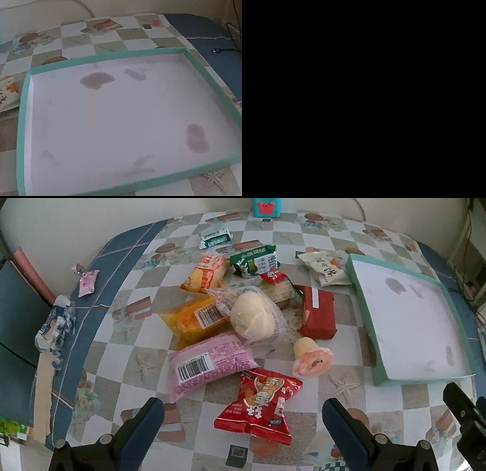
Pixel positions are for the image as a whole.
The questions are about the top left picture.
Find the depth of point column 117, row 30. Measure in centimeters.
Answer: 49.3 centimeters
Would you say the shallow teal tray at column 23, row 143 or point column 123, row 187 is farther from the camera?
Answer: the shallow teal tray at column 23, row 143
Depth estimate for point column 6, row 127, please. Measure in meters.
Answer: 0.270 meters
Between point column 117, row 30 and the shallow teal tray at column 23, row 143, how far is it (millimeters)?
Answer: 368 millimeters
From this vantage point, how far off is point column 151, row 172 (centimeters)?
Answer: 22.0 centimeters
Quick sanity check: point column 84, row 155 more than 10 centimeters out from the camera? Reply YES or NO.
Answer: YES
